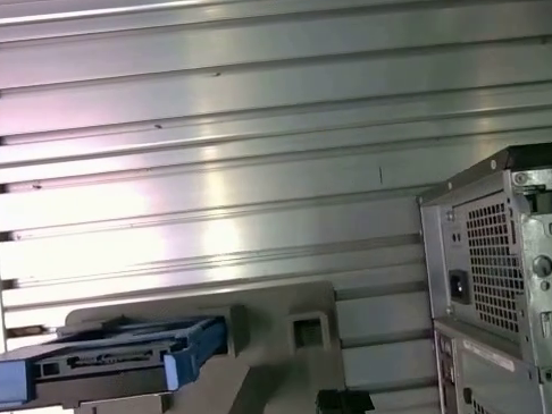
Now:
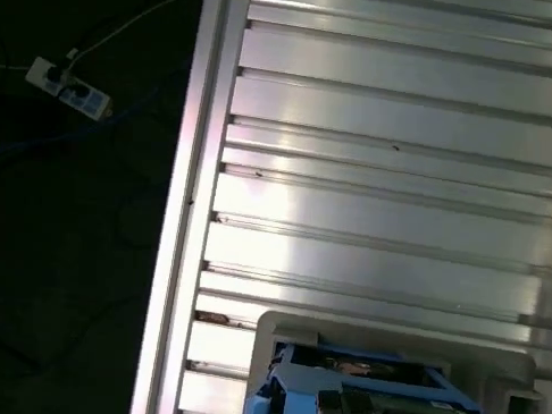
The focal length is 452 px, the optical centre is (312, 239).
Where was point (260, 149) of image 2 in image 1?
[31, 162]
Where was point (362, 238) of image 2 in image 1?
[147, 218]
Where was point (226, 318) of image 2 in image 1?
[42, 328]
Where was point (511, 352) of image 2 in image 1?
[309, 282]
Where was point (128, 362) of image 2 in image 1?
hidden
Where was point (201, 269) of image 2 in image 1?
[2, 289]
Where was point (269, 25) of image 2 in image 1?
[8, 44]
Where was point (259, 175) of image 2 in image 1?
[37, 186]
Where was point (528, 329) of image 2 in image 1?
[324, 257]
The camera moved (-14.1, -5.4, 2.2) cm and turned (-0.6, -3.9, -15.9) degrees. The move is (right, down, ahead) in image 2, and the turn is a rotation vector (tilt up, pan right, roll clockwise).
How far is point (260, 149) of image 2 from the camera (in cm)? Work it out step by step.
Match in image 1: (31, 162)
Lens distortion: small
Without the rotation = (31, 162) rotated by (0.6, 3.9, 15.9) degrees = (102, 93)
Shift in x = 102 − 260 = -158 px
Pixels from centre = 102 − 312 = -210 px
Depth = (focal length × move right − pixels from centre × move ahead) / shift = (452 × (-14.1) − (-210) × 2.2) / (-158) = (-6373.2 − (-462)) / (-158) = -5911.2 / (-158) = 37.4 cm
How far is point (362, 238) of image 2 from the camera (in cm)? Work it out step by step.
Match in image 1: (147, 218)
Lens distortion: small
Without the rotation = (147, 218) rotated by (0.6, 3.9, 15.9) degrees = (193, 174)
Shift in x = 193 − 362 = -169 px
Pixels from centre = 193 − 312 = -119 px
Depth = (focal length × move right − pixels from centre × move ahead) / shift = (452 × (-14.1) − (-119) × 2.2) / (-169) = (-6373.2 − (-261.8)) / (-169) = -6111.4 / (-169) = 36.2 cm
